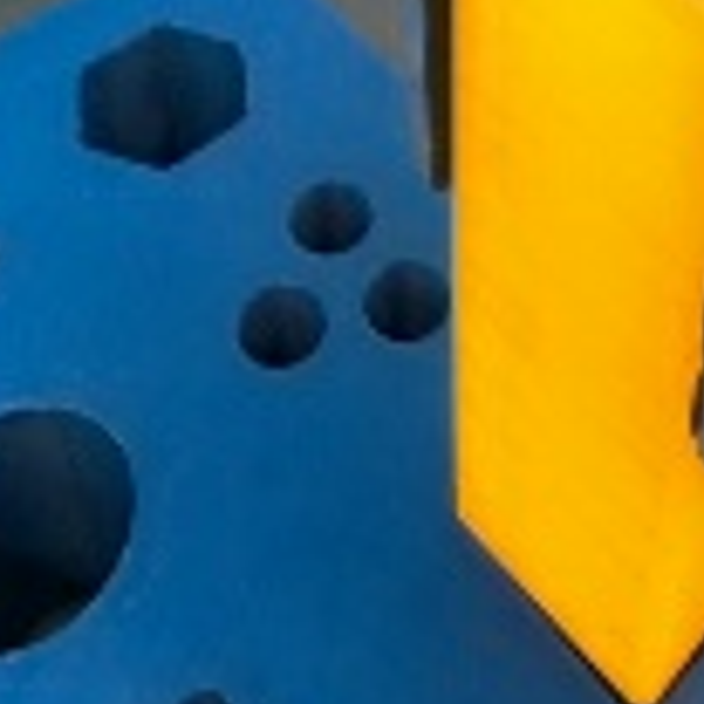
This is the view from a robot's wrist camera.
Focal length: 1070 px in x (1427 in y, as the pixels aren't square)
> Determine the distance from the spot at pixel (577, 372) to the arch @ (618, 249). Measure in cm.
Roughly 2.0 centimetres
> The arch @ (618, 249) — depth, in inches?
Roughly 5.1 inches
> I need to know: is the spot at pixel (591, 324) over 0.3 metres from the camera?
No
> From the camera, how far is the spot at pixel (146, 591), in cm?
Roughly 19.7 centimetres
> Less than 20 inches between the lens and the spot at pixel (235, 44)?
Yes
